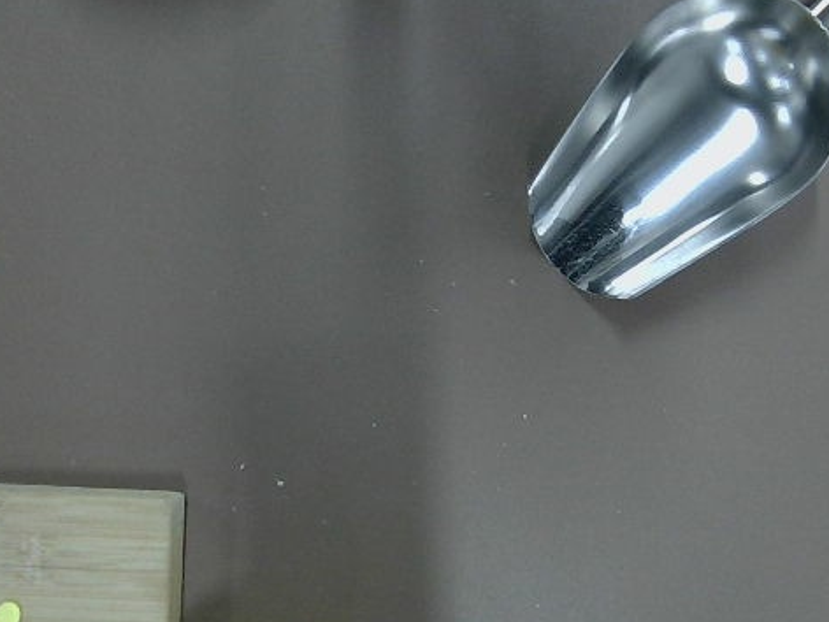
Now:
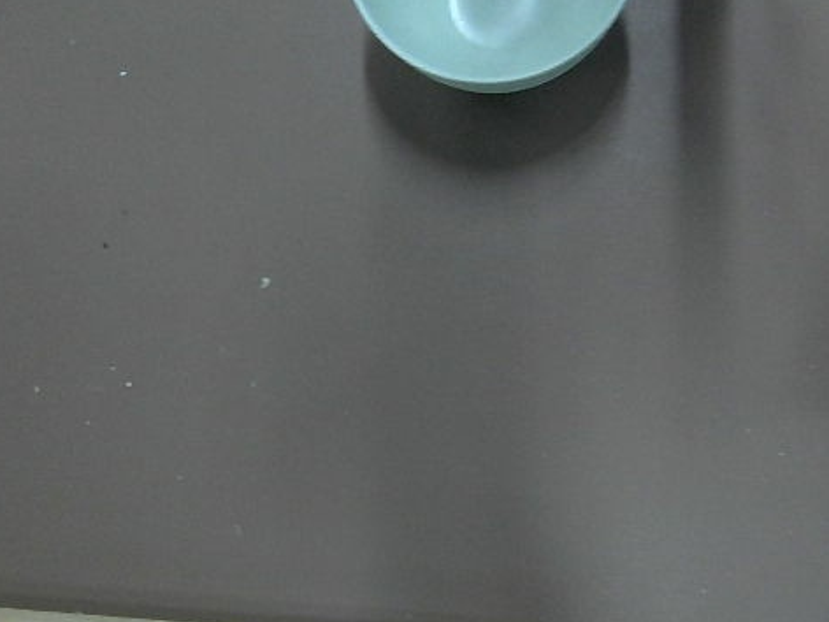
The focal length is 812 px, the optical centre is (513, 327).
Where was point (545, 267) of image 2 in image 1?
[214, 97]
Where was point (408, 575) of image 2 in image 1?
[71, 420]
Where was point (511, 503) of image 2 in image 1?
[179, 342]
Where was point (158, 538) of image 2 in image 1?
out of view
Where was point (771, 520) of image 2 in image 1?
[444, 350]
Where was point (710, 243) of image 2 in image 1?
[383, 68]
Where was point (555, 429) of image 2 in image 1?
[224, 264]
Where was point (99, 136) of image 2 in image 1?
out of view
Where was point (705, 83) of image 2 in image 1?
out of view
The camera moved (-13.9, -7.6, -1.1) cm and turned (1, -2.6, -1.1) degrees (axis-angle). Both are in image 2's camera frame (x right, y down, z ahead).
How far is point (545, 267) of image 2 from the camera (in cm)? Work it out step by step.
Same point in image 1: (214, 97)
Lens distortion: small
With the camera's turn undone = (214, 97) rotated by (-1, 2.6, 1.1) degrees = (261, 110)
Disparity in x = 261 - 545 = -284 px
Pixels from centre = 261 - 513 = -252 px
Depth = (focal length × move right - pixels from centre × move ahead) / disparity = (812 × (-13.9) - (-252) × (-1.1)) / (-284) = (-11286.8 - 277.2) / (-284) = -11564 / (-284) = 40.7 cm
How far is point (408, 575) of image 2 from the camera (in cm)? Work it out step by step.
Same point in image 1: (71, 420)
Lens distortion: small
With the camera's turn undone = (71, 420) rotated by (-1, 2.6, 1.1) degrees = (115, 424)
Disparity in x = 115 - 408 = -293 px
Pixels from centre = 115 - 513 = -398 px
Depth = (focal length × move right - pixels from centre × move ahead) / disparity = (812 × (-13.9) - (-398) × (-1.1)) / (-293) = (-11286.8 - 437.8) / (-293) = -11724.6 / (-293) = 40.0 cm
